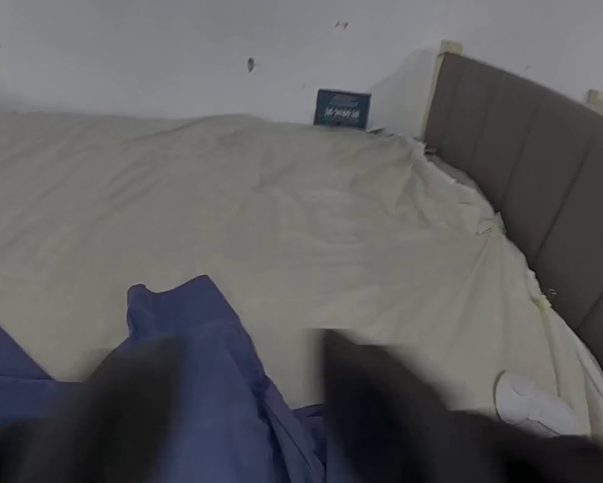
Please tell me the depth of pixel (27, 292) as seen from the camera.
37.8 cm.

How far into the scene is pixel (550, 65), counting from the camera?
101.8 cm.

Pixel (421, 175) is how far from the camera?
78.7 cm.

